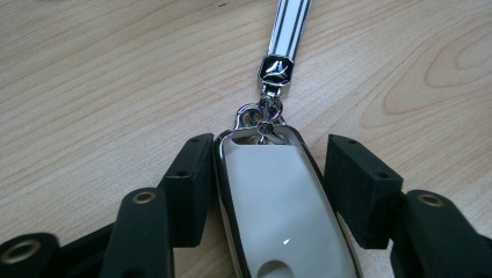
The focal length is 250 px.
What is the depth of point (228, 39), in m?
0.143
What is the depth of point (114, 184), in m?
0.111
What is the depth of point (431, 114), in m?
0.122
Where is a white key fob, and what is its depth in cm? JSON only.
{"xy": [288, 243], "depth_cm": 6.9}
